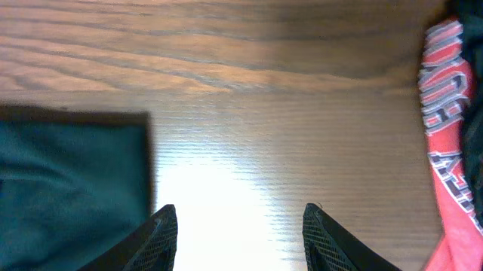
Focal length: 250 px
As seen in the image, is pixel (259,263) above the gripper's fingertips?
No.
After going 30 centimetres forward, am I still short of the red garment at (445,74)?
No.
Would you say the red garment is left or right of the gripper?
Right.
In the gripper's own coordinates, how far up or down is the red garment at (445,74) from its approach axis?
3.2 centimetres up.
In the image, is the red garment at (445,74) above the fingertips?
Yes.
